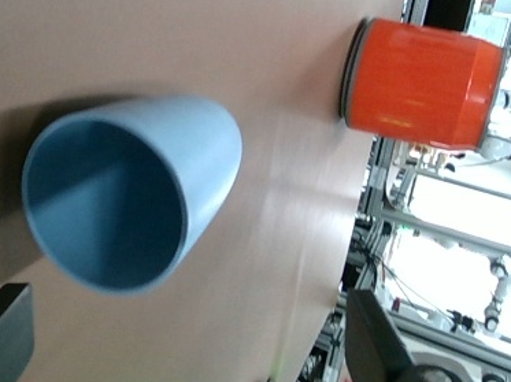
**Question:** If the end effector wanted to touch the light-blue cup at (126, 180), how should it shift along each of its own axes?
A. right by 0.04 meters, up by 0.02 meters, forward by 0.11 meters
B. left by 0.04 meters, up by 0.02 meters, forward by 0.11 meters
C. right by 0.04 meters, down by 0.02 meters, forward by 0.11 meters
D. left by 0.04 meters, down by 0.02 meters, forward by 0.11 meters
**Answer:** B

